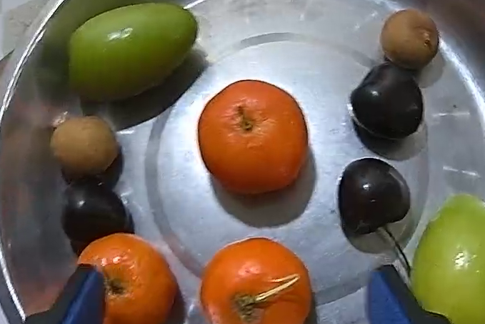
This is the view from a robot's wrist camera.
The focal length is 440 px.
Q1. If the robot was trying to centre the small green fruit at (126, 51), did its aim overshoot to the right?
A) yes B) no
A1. A

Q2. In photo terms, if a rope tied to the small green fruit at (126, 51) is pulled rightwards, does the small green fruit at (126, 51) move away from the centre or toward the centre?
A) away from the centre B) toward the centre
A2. B

